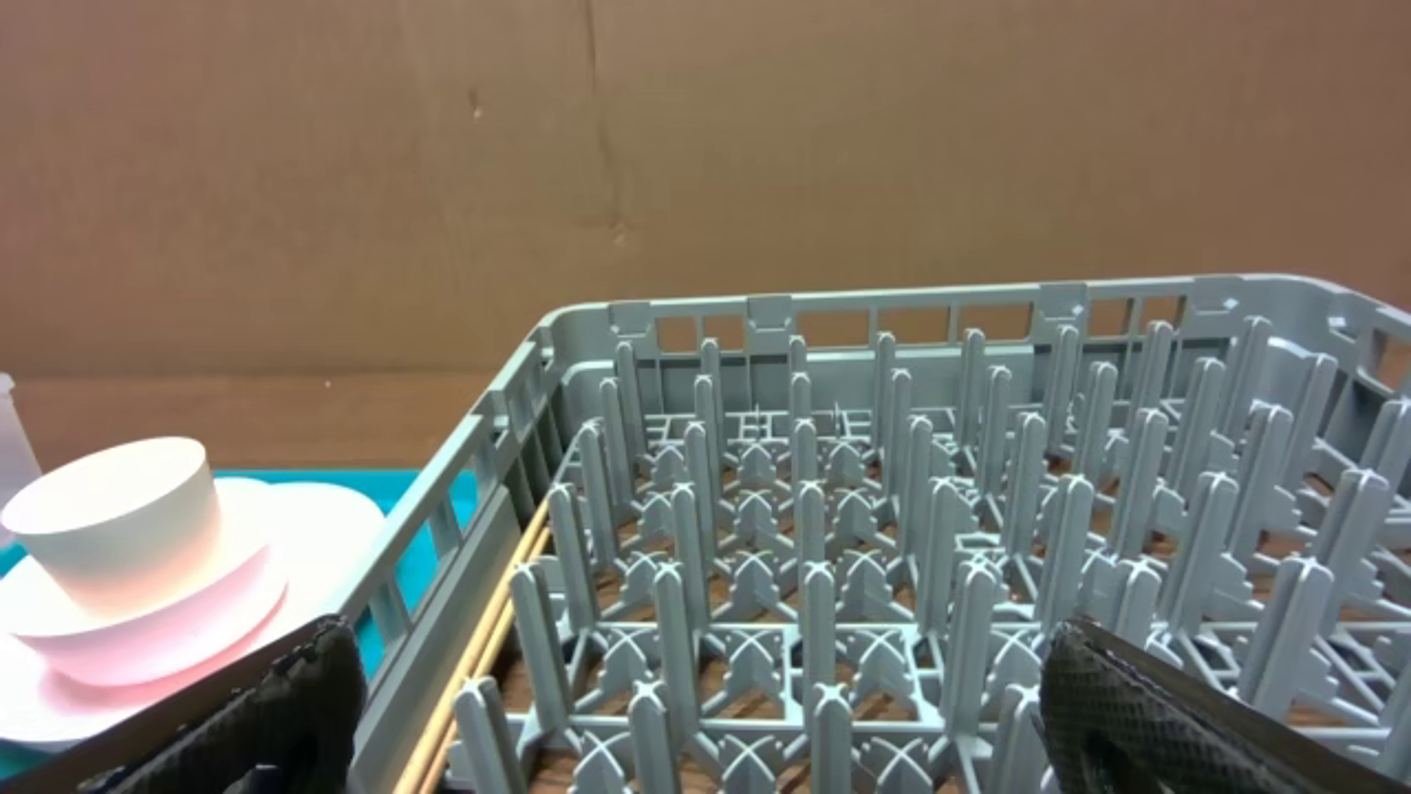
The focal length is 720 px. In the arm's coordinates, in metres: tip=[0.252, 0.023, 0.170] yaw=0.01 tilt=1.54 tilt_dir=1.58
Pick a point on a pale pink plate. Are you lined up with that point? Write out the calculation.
Pale pink plate: pixel (56, 709)
Where the gripper would land if it went straight down: below the picture
Gap right in the picture ≈ -0.281 m
Gap up in the picture ≈ 0.135 m
Picture right, in the arm's axes = (cos(yaw), sin(yaw)) = (cos(0.01), sin(0.01)) = (1.000, 0.010)
Picture up, in the arm's axes = (-sin(yaw), cos(yaw)) = (-0.010, 1.000)
Move = gap right × picture right + gap up × picture up = -0.281 × (1.000, 0.010) + 0.135 × (-0.010, 1.000) = (-0.282, 0.132) m
New position = tip + move = (0.252, 0.023) + (-0.282, 0.132) = (-0.030, 0.155) m
Distance to move = √((-0.282)² + 0.132²) = 0.311 m
Lined up (within 0.02 m)? 0.311 ≥ 0.02, so no
